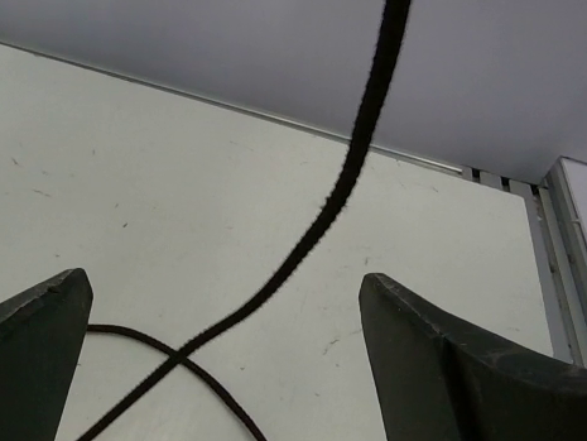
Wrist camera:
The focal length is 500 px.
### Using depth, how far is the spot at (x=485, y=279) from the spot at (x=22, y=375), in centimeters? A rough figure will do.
About 34 cm apart.

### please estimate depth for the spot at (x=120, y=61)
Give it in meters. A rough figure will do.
0.55 m.

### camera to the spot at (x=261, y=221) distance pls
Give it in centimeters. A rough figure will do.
Maybe 37 cm.

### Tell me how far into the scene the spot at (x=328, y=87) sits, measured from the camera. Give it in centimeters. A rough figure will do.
I'd say 52 cm.

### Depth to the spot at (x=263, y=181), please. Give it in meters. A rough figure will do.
Estimated at 0.41 m.

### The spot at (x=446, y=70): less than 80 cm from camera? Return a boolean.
true

